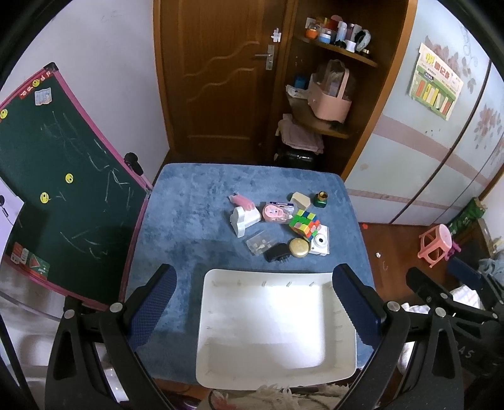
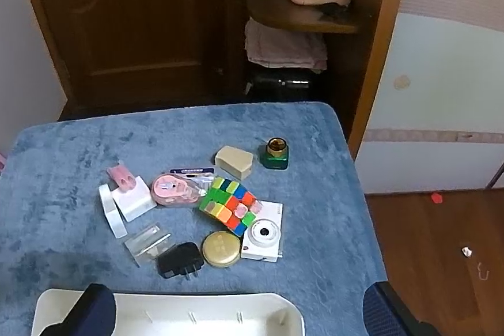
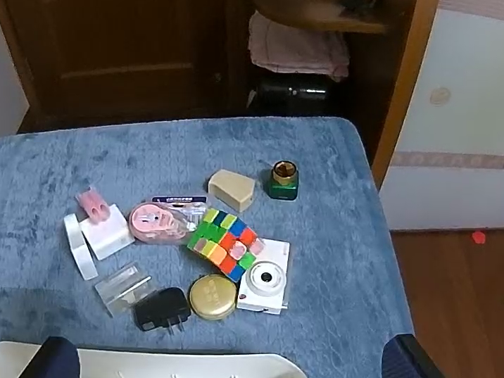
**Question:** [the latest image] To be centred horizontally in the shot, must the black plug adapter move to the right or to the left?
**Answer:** right

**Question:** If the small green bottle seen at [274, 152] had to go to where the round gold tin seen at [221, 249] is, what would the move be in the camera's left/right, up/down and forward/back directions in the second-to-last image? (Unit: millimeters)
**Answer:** 79 to the left, 139 down and 79 back

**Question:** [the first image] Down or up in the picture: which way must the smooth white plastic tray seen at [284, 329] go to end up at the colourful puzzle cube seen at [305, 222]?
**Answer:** up

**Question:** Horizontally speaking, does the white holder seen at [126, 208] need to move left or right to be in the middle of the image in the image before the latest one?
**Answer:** right

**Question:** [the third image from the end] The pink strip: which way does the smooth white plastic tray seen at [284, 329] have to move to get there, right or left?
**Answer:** left

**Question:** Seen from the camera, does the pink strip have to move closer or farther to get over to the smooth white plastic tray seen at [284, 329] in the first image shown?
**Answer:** closer

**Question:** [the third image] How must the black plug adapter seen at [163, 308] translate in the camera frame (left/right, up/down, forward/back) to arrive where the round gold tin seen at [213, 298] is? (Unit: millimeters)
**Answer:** 55 to the right, 11 up and 10 forward

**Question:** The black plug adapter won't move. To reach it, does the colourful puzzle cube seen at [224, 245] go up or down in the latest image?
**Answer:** down

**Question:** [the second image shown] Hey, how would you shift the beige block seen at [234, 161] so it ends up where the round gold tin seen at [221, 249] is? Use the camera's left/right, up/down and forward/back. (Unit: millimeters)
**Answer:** 16 to the left, 125 down and 83 back

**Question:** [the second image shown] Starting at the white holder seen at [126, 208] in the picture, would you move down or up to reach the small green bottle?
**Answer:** up

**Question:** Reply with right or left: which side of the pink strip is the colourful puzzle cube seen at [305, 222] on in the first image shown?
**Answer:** right

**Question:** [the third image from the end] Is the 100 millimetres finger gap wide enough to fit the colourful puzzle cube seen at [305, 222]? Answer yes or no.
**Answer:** Yes.

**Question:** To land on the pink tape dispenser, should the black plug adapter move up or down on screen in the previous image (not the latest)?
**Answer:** up

